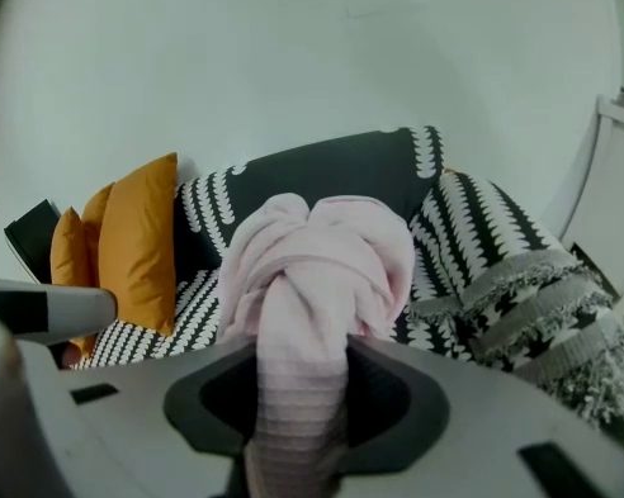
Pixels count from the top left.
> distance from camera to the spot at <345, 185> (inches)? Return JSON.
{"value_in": 16.9}
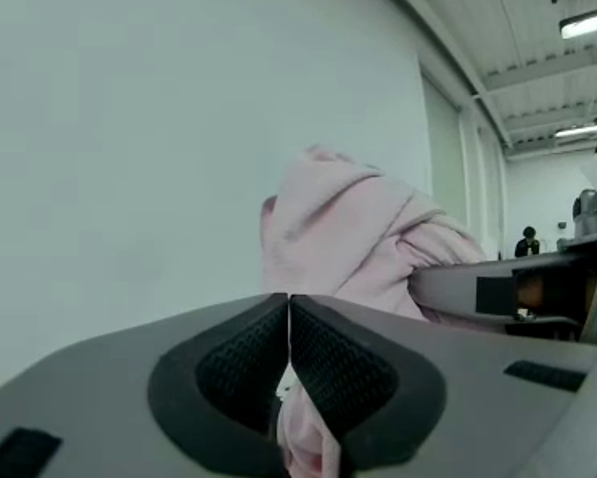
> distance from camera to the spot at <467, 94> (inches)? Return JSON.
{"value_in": 83.0}
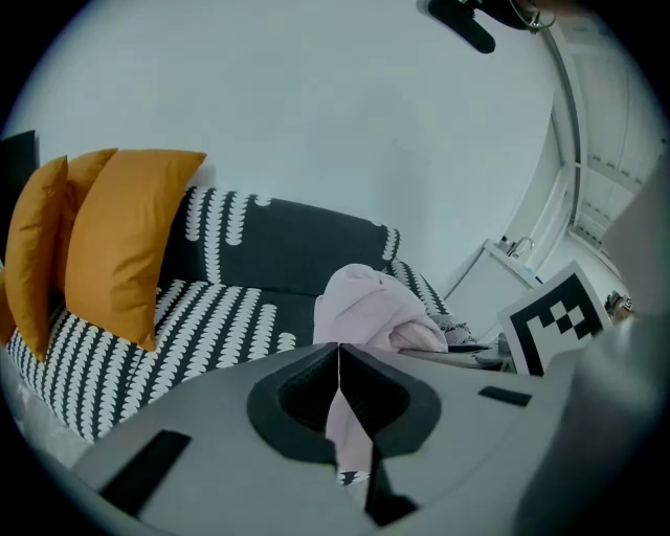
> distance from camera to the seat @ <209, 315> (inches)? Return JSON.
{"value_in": 14.0}
